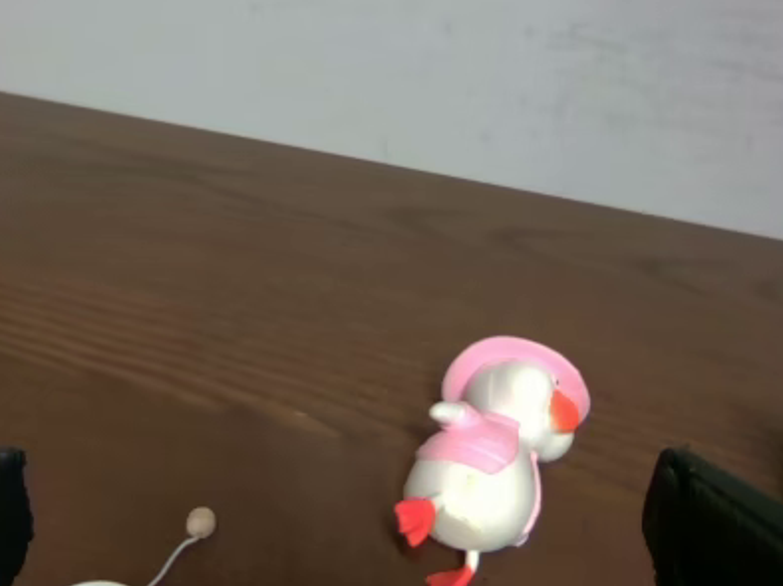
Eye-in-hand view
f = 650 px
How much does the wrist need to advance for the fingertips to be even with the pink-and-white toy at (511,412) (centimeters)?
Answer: 15.7
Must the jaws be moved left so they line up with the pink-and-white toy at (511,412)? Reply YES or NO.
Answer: NO
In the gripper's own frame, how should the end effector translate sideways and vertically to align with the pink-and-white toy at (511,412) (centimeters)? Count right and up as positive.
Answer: [8.2, -11.7]
